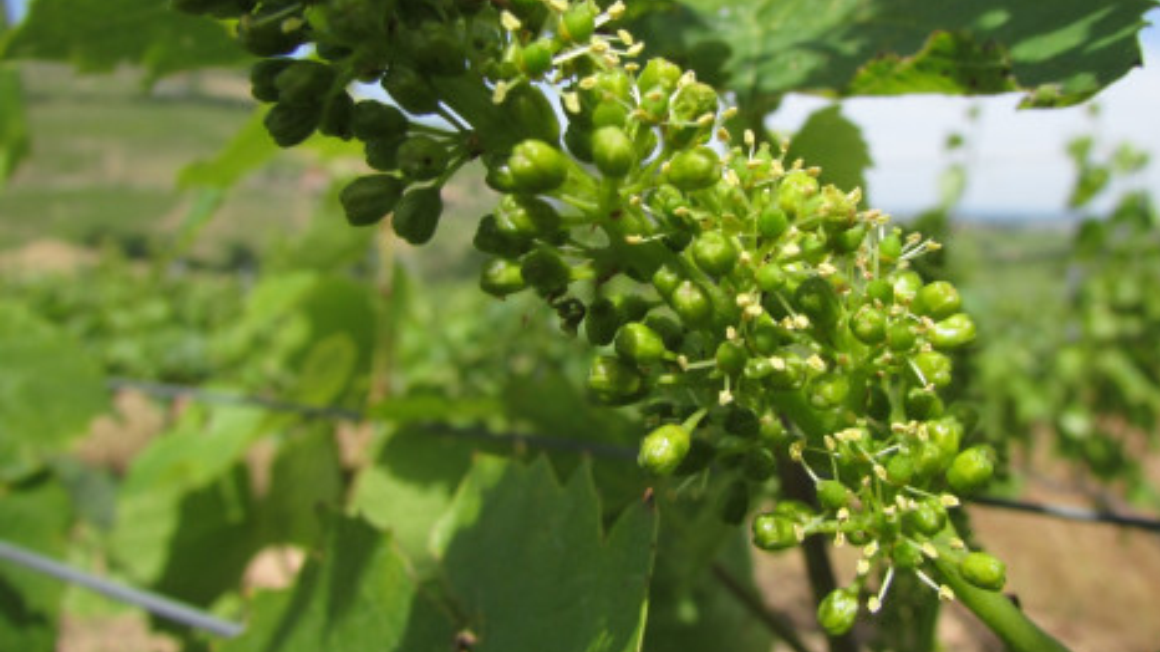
[request] Need depth of the trellis wire at (618,449) from the camera. A rough figure will do.
[reply] 33 centimeters
[request] Which of the grapevine leaf at (190,506) or the spot at pixel (675,374) is the shorter distance from the camera?
[reply] the spot at pixel (675,374)
[request] The spot at pixel (792,274) — depth? A rough figure will do.
[reply] 22 centimeters
[request] Determine whether the spot at pixel (48,439) is positioned farther from the camera than the spot at pixel (608,192). Write 1 for yes and 0 for no.
[reply] 1
[request] How far is the spot at pixel (608,192) from the trellis wire at (618,449)? A rough figure will do.
[reply] 13 centimeters
[request] how far between the spot at pixel (48,439) and the grapevine leaf at (190,506)
A rough figure will do.
[reply] 6 centimeters
